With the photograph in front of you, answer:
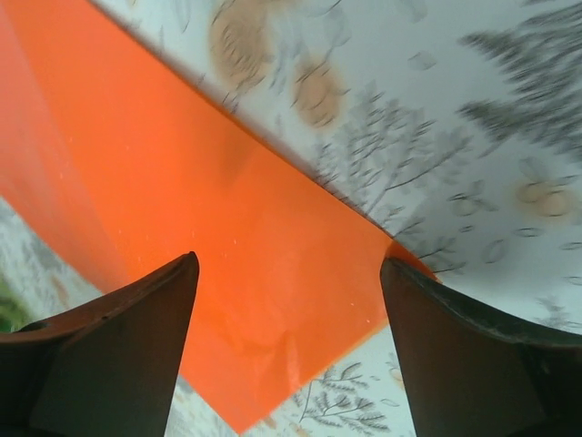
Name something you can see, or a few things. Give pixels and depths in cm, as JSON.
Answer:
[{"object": "paper", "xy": [182, 228], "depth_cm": 22.5}]

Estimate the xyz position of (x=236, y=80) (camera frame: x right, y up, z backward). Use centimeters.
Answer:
(-2.3, 5.6, -14.7)

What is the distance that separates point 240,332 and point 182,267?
0.137 m

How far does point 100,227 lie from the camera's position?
0.297 meters

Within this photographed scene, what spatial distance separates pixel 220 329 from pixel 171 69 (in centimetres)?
18.1

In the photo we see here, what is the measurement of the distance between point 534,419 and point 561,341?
14 millimetres

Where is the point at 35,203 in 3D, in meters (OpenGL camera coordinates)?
(-0.262, 0.014, -0.359)

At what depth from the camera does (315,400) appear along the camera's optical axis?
23.9 centimetres

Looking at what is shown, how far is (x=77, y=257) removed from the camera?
1.206ft

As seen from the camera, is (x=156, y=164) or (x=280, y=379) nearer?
(x=156, y=164)

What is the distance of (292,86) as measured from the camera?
134mm

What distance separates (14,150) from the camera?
322 millimetres

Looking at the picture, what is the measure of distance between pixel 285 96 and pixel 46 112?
209 mm

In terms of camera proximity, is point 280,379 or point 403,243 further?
point 280,379

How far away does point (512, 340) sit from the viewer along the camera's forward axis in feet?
0.208

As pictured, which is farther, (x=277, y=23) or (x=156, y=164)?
(x=156, y=164)

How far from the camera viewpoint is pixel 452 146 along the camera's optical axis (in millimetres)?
113

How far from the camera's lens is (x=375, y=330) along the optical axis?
174mm
